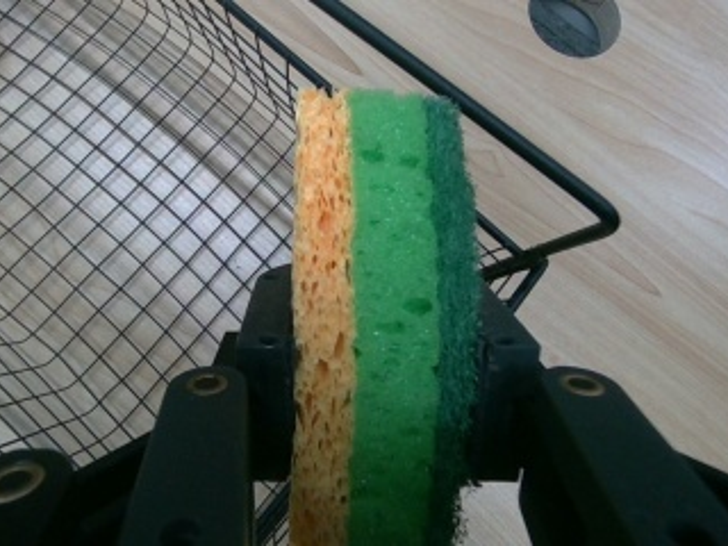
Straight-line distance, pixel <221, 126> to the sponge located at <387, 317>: 180 mm.
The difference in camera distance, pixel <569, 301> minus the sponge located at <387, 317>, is 160 mm.
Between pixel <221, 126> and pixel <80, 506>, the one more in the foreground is pixel <80, 506>.
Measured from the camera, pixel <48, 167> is 205 mm away.
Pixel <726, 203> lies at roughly 257 mm from the camera.
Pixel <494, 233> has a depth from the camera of 153 mm.
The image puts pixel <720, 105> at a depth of 268 mm.
